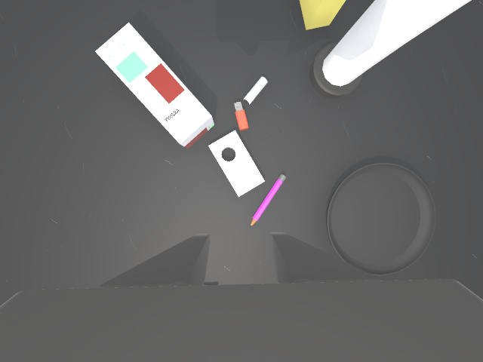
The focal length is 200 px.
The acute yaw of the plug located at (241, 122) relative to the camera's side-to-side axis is 75°.
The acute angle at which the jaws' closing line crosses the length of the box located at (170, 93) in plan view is 49°.
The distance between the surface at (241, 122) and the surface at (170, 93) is 11.8 centimeters.
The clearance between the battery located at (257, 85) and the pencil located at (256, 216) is 13.4 centimeters.
